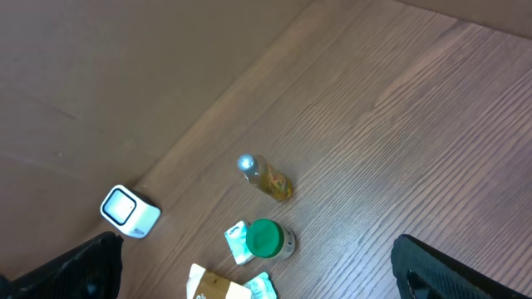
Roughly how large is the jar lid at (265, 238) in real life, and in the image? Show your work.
Actual span ≈ 6.1 cm
Edge pixels: (259, 256), (271, 221)
Apparent span = √((271 - 259)² + (256 - 221)²) = 37 px
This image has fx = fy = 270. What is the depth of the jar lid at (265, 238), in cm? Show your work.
Distance from the camera = focal length × actual span / apparent span = 270 × 6.1 / 37 = 44.5 cm
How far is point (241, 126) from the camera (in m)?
0.707
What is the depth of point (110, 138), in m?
0.679
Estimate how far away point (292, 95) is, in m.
0.674
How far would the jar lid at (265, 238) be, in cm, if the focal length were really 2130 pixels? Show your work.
Distance from the camera = focal length × actual span / apparent span = 2130 × 6.1 / 37 = 351.2 cm
